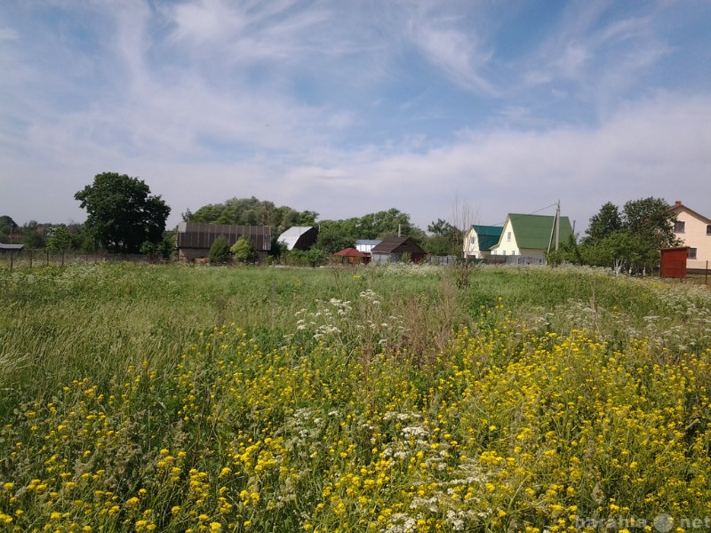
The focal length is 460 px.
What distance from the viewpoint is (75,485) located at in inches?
94.3

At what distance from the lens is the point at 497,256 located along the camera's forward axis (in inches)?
1649

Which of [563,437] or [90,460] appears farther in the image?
[563,437]

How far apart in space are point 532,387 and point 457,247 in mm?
7855

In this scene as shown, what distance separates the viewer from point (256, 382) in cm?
421

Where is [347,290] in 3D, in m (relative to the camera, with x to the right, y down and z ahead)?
(-0.19, 0.54, 10.59)

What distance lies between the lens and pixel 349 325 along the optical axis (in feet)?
20.9

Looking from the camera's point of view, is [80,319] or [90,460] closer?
[90,460]

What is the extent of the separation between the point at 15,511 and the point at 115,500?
46cm

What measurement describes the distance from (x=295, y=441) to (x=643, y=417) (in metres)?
2.60

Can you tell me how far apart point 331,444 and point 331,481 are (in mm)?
500

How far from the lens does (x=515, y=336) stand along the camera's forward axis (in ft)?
20.8

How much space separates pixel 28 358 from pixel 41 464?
181 centimetres

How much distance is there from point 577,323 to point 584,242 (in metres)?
29.8

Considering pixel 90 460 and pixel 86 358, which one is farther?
pixel 86 358

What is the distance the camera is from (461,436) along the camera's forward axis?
142 inches

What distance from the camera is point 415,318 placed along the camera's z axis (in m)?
6.28

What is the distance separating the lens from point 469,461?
3.04 meters

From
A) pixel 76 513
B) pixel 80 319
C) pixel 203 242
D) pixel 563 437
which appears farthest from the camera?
pixel 203 242

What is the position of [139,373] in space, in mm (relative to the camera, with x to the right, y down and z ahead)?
(-1958, 969, 4160)

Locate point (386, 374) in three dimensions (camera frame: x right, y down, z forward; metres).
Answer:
(0.30, 1.06, 4.52)

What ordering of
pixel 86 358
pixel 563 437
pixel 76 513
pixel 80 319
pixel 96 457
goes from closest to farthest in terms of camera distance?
pixel 76 513 → pixel 96 457 → pixel 563 437 → pixel 86 358 → pixel 80 319

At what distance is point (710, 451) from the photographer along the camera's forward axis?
352 cm
